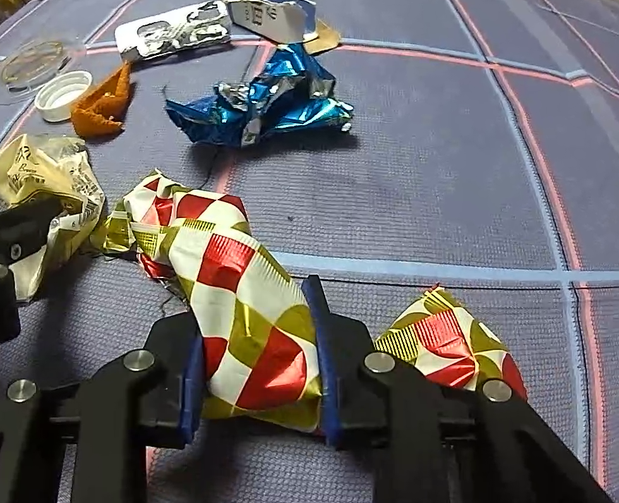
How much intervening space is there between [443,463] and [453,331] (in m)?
0.050

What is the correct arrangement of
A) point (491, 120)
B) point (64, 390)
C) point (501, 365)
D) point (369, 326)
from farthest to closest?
point (491, 120) > point (369, 326) > point (501, 365) > point (64, 390)

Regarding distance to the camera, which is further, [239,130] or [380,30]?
[380,30]

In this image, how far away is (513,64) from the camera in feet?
0.767

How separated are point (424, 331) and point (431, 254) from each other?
0.170ft

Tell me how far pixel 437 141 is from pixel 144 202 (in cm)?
14.0

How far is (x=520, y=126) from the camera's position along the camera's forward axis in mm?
194

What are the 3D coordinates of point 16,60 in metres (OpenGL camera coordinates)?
(-0.252, 0.159, -0.235)

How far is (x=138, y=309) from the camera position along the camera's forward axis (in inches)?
5.15

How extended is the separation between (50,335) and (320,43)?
0.226 meters

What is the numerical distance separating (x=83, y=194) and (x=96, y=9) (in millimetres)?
276

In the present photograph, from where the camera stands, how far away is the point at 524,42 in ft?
0.844

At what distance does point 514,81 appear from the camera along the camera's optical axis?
220 mm

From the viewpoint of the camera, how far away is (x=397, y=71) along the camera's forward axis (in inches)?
8.52

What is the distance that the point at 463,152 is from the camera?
180mm

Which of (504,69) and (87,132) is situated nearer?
(87,132)

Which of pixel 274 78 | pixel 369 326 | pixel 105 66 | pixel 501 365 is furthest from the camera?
pixel 105 66

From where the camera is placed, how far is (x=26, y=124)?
0.187m

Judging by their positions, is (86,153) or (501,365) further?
(86,153)

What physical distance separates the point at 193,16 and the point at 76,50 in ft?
0.376

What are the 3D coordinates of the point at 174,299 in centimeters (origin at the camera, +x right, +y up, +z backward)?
(-4.8, -1.8, -13.4)

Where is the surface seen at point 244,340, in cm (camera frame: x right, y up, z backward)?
(-1.4, -2.0, -8.5)

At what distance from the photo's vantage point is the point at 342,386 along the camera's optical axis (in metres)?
0.076
